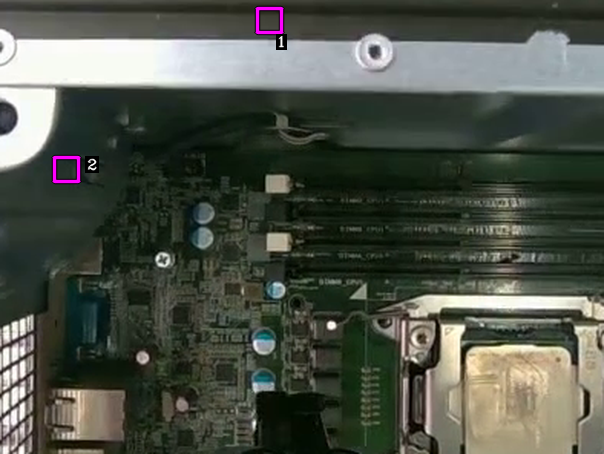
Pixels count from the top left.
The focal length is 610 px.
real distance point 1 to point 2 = 67 mm.
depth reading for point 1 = 78 mm.
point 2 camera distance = 125 mm.
